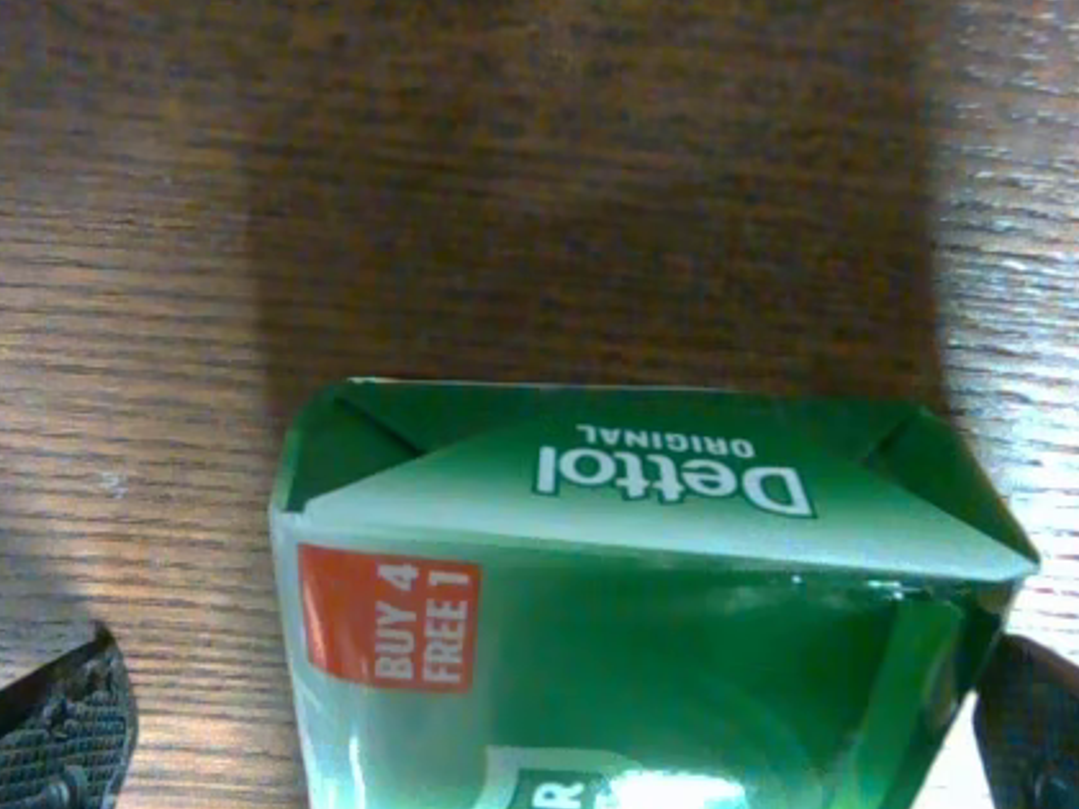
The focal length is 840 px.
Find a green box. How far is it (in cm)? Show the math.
Location: (646, 594)
Edges: (283, 613), (1005, 613)
Apparent size = 1005 - 283 = 722 px
Real size: about 5.2 cm
Distance from the camera = focal length * real size / apparent size = 840 * 5.2 / 722 = 6.0 cm
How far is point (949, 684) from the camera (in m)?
0.062
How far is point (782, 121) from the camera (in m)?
0.069
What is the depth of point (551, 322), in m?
0.077
